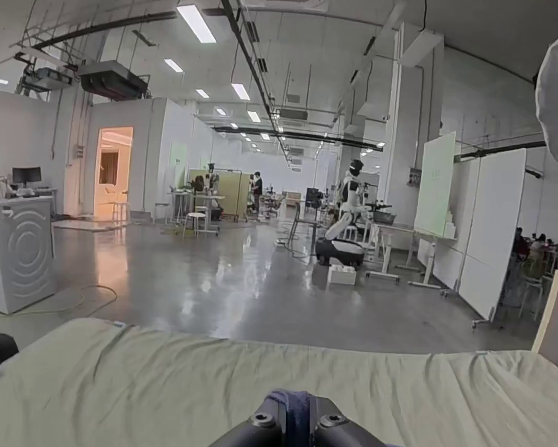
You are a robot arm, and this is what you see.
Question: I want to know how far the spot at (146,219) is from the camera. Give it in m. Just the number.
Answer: 6.584

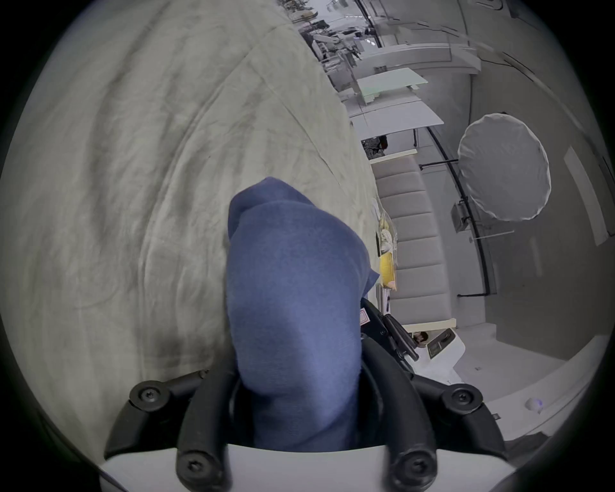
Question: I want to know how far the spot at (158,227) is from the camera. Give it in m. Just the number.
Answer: 0.057

